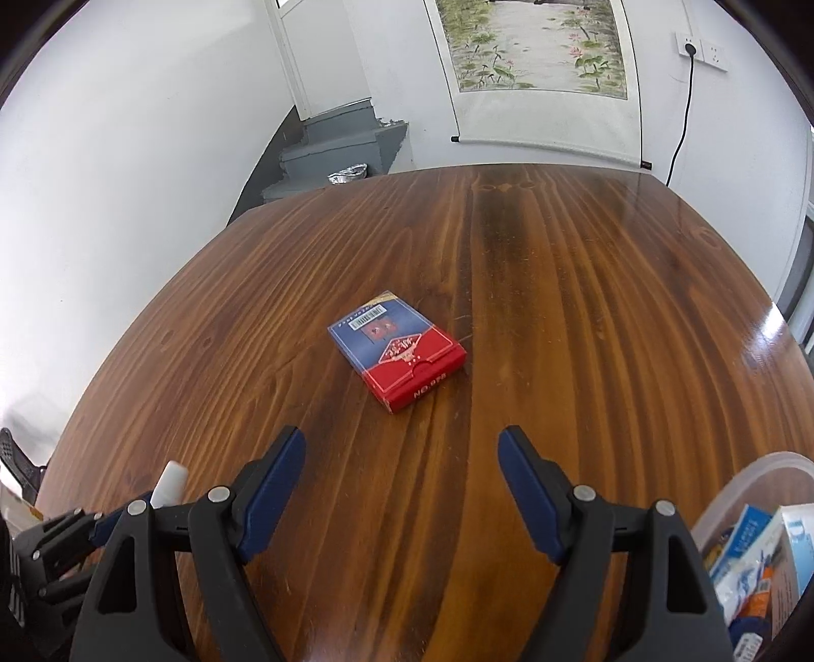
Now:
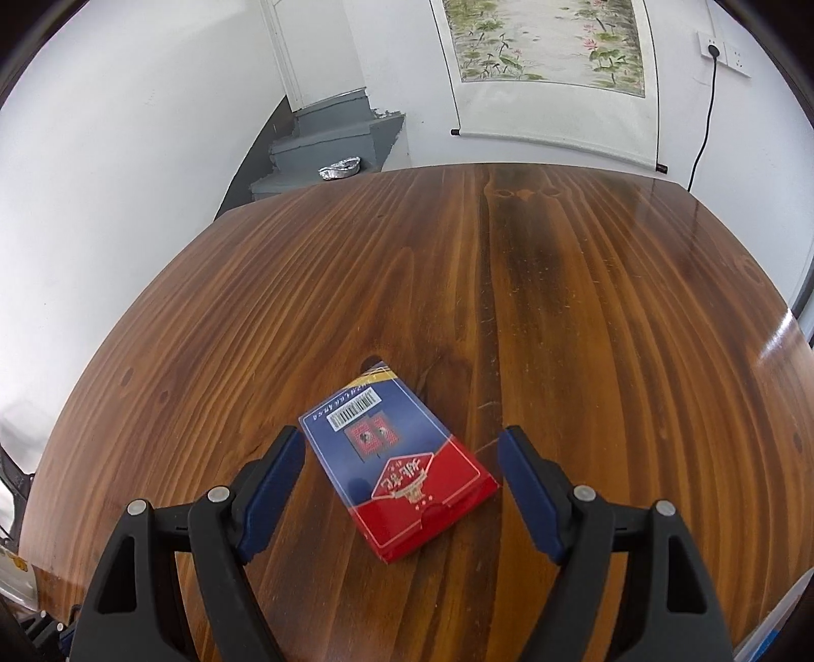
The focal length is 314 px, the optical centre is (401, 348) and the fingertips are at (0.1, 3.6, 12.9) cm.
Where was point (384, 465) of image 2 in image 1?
[387, 343]
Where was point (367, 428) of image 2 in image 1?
[377, 325]
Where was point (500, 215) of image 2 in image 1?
[482, 203]
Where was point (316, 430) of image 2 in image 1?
[341, 332]
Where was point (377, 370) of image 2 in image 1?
[384, 295]
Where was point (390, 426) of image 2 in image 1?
[393, 323]
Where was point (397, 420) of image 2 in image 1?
[397, 320]
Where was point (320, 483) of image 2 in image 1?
[339, 376]
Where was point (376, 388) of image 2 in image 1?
[383, 304]
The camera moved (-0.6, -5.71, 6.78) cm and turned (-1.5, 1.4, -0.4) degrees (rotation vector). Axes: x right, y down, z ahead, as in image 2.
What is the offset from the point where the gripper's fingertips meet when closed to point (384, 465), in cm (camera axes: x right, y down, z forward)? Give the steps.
Match in image 1: (387, 343)
Lens distortion: small
Without the rotation = (387, 343) rotated by (1.5, -1.4, 0.4) degrees = (379, 335)
Parallax in y = 335 - 465 = -130 px
Pixels from centre = 335 - 348 = -13 px
Depth = (focal length × move down - pixels from centre × move ahead) / parallax = (314 × (-5.71) - (-13) × 6.78) / (-130) = (-1792.94 - (-88.14)) / (-130) = -1704.8 / (-130) = 13.1 cm
Right of the camera ≈ -0.7 cm
Down from the camera ≈ 5.1 cm
From the fingertips = (right, down, depth) - fingertips = (-0.7, 5.1, 13.1) - (0.1, 3.6, 12.9) = (-0.8, 1.5, 0.2) cm
Between the fingers? maybe
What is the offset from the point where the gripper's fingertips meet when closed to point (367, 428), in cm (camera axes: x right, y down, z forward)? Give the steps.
Match in image 1: (377, 325)
Lens distortion: small
Without the rotation = (377, 325) rotated by (1.5, -1.4, 0.4) degrees = (369, 316)
Parallax in y = 316 - 428 = -112 px
Pixels from centre = 316 - 348 = -32 px
Depth = (focal length × move down - pixels from centre × move ahead) / parallax = (314 × (-5.71) - (-32) × 6.78) / (-112) = (-1792.94 - (-216.96)) / (-112) = -1575.98 / (-112) = 14.1 cm
Right of the camera = (x - centre x) × depth / focal length = (367 - 401) × 14.1 / 314 = -1.5 cm
Down from the camera = (y - centre y) × depth / focal length = (428 - 348) × 14.1 / 314 = 3.6 cm
From the fingertips = (right, down, depth) - fingertips = (-1.5, 3.6, 14.1) - (0.1, 3.6, 12.9) = (-1.6, 0.0, 1.2) cm
Between the fingers? maybe
